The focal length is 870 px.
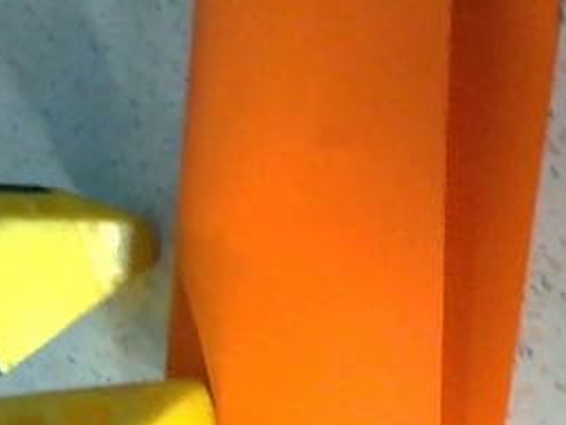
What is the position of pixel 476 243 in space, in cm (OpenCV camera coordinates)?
(4.2, 0.7, 18.3)

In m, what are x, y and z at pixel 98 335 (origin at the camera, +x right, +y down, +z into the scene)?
(-0.062, 0.042, 0.311)

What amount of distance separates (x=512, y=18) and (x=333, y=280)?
0.067 metres

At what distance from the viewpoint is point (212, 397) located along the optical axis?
20.9 cm

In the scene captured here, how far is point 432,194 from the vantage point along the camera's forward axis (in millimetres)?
172

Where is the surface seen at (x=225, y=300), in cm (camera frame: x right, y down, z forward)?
(-1.2, 2.0, 20.5)

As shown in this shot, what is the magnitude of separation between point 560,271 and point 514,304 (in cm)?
1.3

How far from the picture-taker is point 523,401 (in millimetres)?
176

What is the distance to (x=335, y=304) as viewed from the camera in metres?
0.187

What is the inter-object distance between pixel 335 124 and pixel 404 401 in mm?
60

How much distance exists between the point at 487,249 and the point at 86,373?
0.598 ft

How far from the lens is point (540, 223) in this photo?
17.2 cm

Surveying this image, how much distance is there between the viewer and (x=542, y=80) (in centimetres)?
17.0

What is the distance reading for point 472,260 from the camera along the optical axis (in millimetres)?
183

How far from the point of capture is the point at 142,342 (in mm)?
289

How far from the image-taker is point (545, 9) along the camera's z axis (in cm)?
16.9
